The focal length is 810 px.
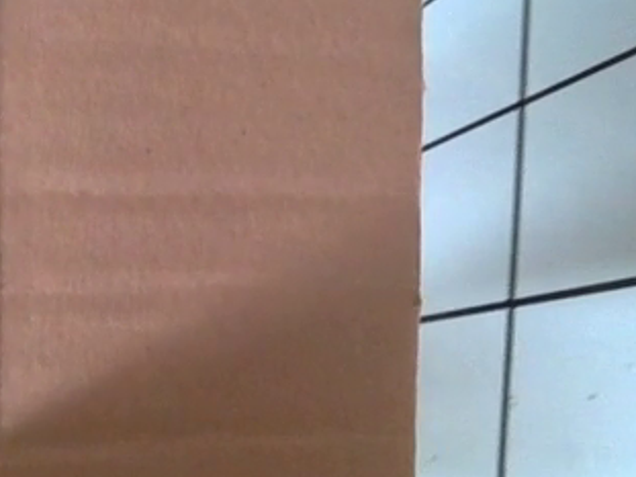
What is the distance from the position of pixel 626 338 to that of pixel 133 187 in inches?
11.36

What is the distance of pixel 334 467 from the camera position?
7.5 cm

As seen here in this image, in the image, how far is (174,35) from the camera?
71 mm

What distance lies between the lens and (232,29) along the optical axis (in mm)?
73

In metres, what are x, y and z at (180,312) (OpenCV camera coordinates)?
(-0.012, 0.006, 0.071)

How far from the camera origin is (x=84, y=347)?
68 mm

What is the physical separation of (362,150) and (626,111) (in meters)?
0.306

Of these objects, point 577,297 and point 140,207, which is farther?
point 577,297

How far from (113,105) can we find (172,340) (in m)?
0.021

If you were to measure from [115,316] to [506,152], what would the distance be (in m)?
0.361

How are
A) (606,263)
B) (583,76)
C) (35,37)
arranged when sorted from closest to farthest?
(35,37) < (606,263) < (583,76)

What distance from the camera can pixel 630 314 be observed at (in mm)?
326

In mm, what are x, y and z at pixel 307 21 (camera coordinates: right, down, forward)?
(-1, -20, 76)

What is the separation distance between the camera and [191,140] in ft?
0.235

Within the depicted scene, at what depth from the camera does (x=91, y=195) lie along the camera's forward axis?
6.9 centimetres

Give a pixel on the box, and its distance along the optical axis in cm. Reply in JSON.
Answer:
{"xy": [195, 304], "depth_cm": 7.1}

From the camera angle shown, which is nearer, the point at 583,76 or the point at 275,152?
the point at 275,152

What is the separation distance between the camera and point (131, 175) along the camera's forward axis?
0.229 ft
